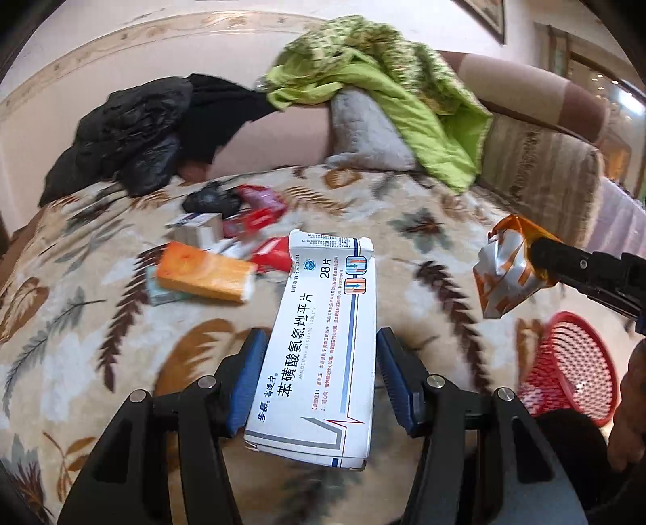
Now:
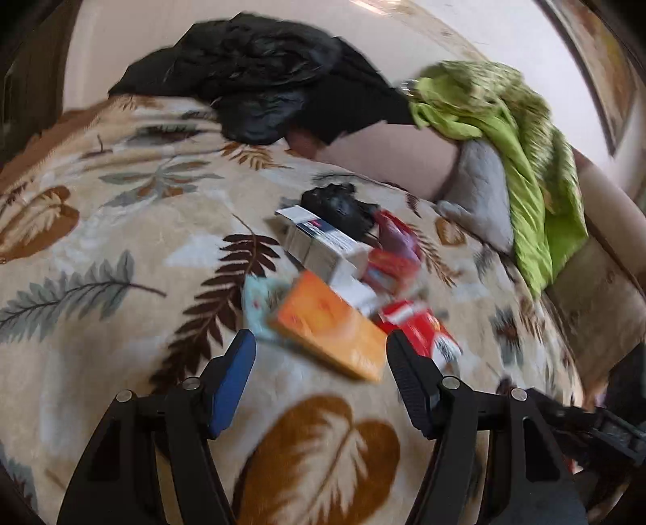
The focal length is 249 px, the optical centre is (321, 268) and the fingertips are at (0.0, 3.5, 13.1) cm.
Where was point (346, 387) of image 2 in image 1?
[229, 310]
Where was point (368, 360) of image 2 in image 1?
[229, 281]
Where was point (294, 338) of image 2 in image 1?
[179, 288]
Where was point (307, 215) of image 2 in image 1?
[186, 215]
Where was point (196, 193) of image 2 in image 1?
[114, 238]
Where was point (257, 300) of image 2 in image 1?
[153, 277]
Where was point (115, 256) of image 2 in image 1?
[73, 293]
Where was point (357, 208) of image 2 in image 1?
[223, 195]
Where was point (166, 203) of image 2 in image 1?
[95, 252]
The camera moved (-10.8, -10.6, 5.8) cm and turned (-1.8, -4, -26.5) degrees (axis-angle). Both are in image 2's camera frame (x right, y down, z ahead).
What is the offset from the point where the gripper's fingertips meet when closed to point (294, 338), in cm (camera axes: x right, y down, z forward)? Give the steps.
Match in image 1: (179, 288)
Lens distortion: too large to triangulate
Depth ≈ 17.4 cm
Right of the camera ≈ -2.0 cm
Down from the camera ≈ 5.0 cm
Offset = (right, down, depth) − fingertips = (-2.0, 5.0, 17.4) − (0.0, 3.5, 13.1) = (-2.0, 1.5, 4.3) cm
Is that point where the fingertips would close? no
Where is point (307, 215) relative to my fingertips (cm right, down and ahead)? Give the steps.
Match in image 1: (186, 215)
Lens distortion: too large to triangulate
Depth ≈ 27.4 cm
Right of the camera ≈ -1.6 cm
Down from the camera ≈ -6.0 cm
Offset = (right, down, depth) − fingertips = (-1.6, -6.0, 27.4) − (0.0, 3.5, 13.1) = (-1.6, -9.5, 14.3) cm
Is that point where the fingertips would close? no
